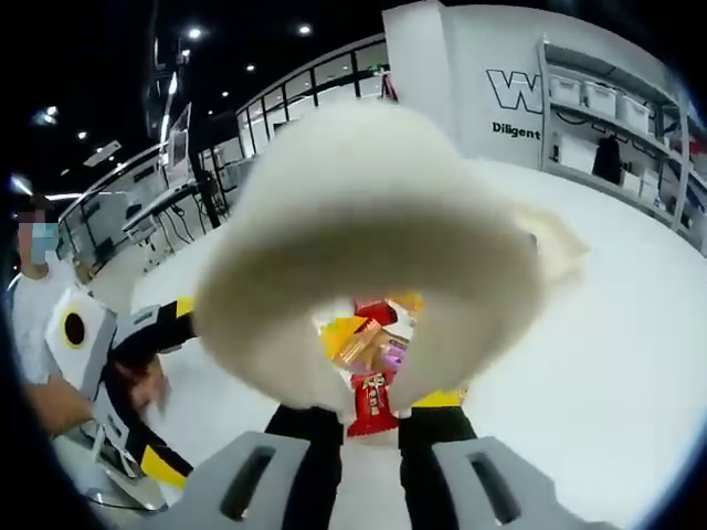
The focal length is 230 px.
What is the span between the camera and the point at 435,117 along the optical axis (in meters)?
1.90

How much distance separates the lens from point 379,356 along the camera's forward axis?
0.513ft

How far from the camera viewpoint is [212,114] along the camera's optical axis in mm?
3397

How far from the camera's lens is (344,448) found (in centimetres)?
11.7

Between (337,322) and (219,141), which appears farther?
(219,141)

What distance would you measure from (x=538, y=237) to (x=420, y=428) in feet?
1.03

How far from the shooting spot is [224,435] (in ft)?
0.39

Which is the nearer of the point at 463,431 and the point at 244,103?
the point at 463,431

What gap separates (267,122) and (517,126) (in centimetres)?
488.6

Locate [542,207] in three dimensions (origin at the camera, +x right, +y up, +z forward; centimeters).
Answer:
(38.2, 14.9, 38.2)

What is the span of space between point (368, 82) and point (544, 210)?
11.247 feet

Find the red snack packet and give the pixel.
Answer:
(370, 401)

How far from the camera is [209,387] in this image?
0.510 ft

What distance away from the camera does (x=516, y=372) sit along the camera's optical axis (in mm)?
139

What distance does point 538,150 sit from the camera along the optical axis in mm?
1611

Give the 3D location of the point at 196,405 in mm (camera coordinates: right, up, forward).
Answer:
(-148, -113, 139)

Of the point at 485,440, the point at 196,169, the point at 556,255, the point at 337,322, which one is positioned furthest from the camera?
the point at 196,169

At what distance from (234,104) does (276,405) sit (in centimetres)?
614.4
